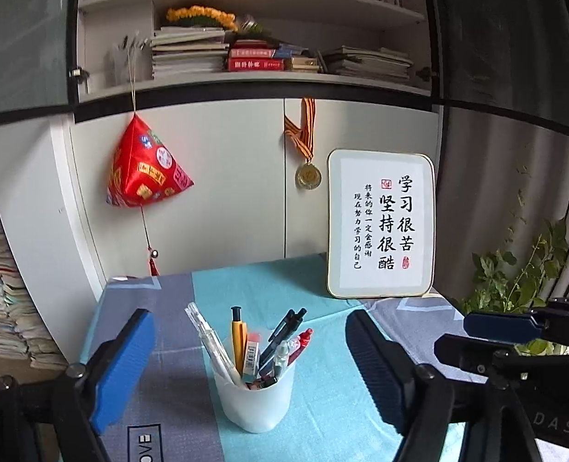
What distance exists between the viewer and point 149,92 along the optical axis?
21.23 inches

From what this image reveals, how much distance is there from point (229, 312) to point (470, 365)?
13.88 inches

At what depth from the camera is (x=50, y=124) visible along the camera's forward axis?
42.2 cm

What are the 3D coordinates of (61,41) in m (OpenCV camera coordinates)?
(-0.496, -0.451, 0.385)

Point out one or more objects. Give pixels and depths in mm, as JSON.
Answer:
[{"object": "white cup", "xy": [255, 402], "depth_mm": 204}]

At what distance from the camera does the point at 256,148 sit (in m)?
0.65

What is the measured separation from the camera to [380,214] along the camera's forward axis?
1.449 ft

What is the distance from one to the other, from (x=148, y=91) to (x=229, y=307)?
50.8 cm

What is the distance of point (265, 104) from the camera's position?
2.016 feet

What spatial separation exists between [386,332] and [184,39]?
73.4 centimetres

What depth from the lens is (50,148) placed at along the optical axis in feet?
1.45

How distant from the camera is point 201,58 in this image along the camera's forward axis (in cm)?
57.5

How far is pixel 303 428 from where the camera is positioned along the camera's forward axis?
243 mm

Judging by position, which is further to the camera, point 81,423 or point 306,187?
point 306,187

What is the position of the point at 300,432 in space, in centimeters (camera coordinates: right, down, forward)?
(2.2, 20.7, 23.9)

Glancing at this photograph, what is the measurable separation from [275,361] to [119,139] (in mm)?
585

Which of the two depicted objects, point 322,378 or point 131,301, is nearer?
point 322,378
